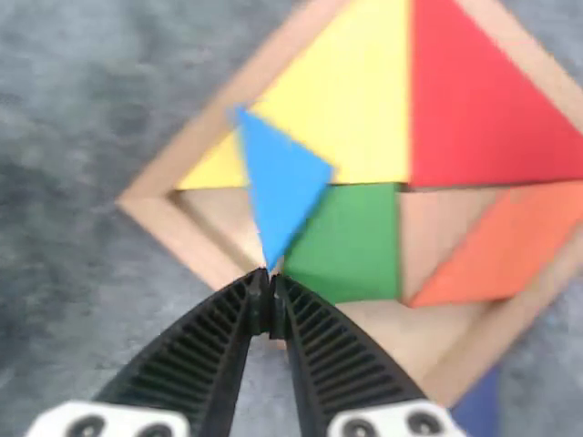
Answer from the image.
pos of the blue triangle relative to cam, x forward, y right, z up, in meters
0.124, -0.001, 0.011
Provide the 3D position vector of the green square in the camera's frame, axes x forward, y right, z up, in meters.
0.128, 0.020, -0.008
